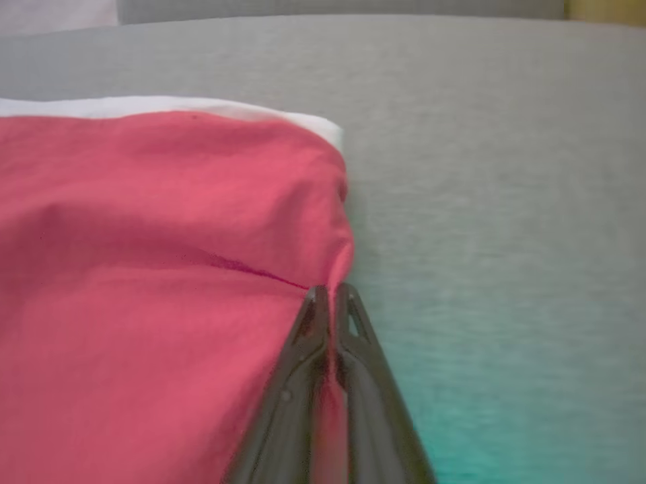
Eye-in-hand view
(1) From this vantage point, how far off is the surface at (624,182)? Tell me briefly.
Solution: Roughly 14.9 cm.
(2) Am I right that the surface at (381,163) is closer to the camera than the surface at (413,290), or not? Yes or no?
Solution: No
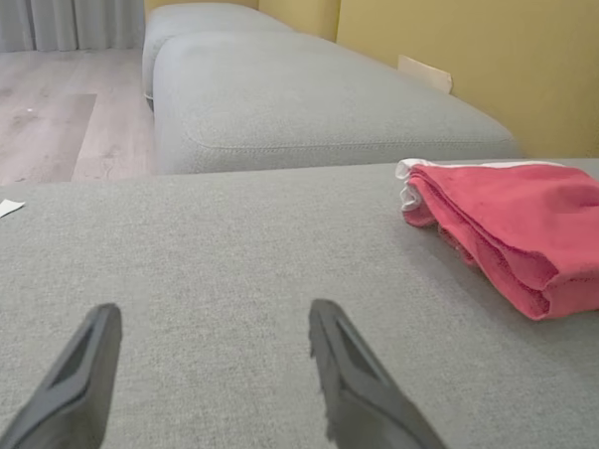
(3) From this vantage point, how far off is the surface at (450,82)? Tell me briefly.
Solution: Roughly 111.2 cm.
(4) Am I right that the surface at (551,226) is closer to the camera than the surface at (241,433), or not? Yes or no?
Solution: No
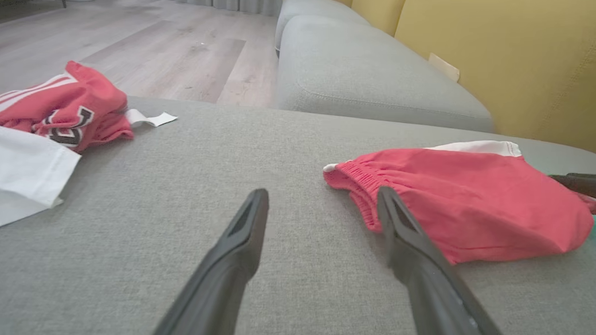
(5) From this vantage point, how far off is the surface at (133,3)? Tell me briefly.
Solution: Roughly 292.6 cm.
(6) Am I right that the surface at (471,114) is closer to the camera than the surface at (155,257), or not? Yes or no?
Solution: No
